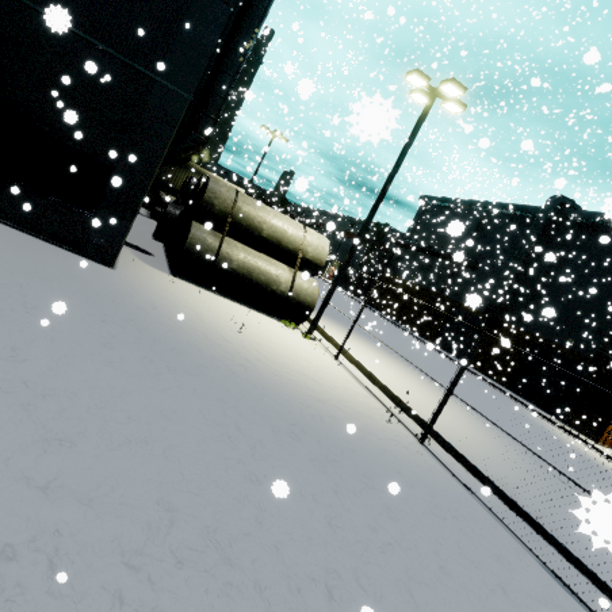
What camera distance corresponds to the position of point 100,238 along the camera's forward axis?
36.4 feet

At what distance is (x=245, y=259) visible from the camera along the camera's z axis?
15.5m

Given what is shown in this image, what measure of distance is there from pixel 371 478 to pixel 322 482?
1357mm

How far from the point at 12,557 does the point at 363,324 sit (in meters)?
30.6

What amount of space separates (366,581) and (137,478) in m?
2.66

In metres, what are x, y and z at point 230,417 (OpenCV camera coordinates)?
(-1.21, 1.73, 6.81)

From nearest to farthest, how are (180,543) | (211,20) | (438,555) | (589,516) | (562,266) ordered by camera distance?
(589,516) < (180,543) < (438,555) < (211,20) < (562,266)

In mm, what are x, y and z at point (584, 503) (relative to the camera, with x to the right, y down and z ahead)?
(892, 633, 1559)

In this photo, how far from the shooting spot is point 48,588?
2.93 metres

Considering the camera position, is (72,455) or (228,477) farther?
(228,477)

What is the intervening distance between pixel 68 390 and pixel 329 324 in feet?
55.6

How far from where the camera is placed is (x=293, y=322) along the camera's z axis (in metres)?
16.1

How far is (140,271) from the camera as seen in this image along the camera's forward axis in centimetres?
1278

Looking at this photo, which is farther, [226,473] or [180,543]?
[226,473]

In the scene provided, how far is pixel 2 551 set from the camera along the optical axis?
2.96 m

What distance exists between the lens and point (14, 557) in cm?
298

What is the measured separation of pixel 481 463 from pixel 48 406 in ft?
33.1

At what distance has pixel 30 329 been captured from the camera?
601 cm

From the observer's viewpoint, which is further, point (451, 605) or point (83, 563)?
point (451, 605)

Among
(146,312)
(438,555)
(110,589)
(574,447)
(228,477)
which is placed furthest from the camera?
(574,447)

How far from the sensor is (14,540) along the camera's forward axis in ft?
10.1

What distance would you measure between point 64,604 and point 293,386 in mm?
7138

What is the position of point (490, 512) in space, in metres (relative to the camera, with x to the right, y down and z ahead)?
(3.44, 3.88, 8.93)
